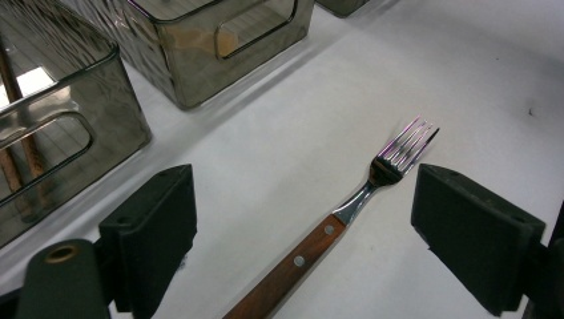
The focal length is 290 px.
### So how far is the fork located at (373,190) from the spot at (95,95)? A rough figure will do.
177 mm.

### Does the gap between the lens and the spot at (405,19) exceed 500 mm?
No.

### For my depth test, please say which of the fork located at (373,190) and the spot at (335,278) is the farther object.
The fork located at (373,190).

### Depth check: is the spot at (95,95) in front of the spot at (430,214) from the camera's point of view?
No.

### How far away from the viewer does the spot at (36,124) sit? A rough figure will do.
130 mm.

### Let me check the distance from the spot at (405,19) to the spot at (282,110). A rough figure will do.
197 mm.

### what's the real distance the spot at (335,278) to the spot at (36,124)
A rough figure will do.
172 mm.

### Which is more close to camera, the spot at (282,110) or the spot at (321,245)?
The spot at (321,245).

